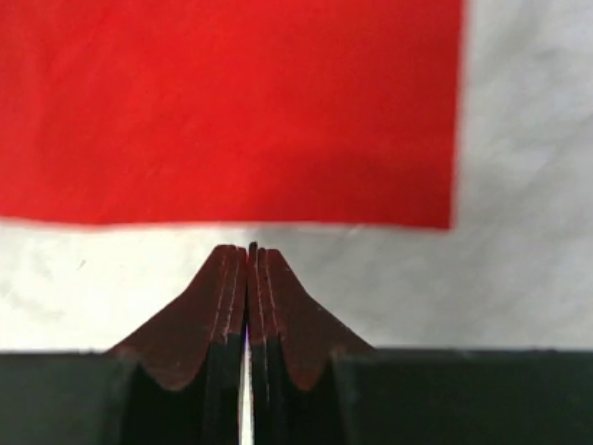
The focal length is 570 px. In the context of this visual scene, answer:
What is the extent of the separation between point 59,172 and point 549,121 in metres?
0.135

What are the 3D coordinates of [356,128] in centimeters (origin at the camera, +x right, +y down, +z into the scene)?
(1.5, -2.5, 14.8)

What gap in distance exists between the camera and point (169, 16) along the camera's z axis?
14.2 cm

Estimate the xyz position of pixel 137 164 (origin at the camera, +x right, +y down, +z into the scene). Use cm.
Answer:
(-4.6, -1.7, 16.1)

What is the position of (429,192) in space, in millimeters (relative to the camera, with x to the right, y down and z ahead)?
(35, -8, 152)

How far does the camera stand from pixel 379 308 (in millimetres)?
168

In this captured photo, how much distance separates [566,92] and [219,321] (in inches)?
3.98

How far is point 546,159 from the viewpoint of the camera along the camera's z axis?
145 mm

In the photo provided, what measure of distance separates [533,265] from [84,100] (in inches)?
5.17

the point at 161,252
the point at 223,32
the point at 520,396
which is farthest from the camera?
the point at 161,252

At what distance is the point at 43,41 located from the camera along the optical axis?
0.490 ft

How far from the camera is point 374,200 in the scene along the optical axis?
15.5 cm

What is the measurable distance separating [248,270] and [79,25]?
0.082 meters

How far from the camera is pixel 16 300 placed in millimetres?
187

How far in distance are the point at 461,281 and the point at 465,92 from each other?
52 millimetres

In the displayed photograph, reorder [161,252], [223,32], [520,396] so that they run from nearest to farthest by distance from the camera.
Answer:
1. [520,396]
2. [223,32]
3. [161,252]

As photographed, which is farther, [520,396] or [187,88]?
[187,88]

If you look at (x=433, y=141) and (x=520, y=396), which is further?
(x=433, y=141)

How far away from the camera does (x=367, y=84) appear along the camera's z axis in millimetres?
143

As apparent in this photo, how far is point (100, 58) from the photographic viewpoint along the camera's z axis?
149mm

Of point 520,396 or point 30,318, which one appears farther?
point 30,318

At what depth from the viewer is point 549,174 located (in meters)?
0.147

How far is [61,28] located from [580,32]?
0.431 ft
